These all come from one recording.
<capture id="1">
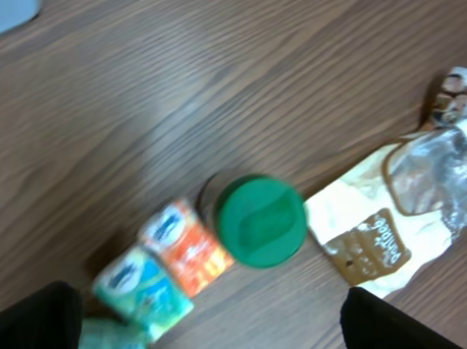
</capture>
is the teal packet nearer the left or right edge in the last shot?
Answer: left
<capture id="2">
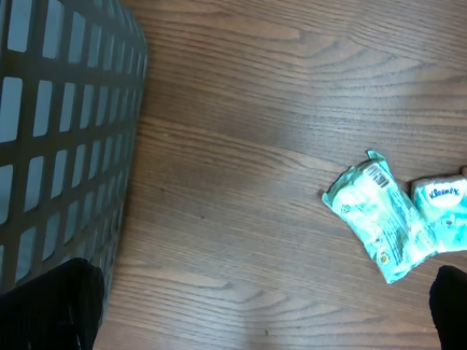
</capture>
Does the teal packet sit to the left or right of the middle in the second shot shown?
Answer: right
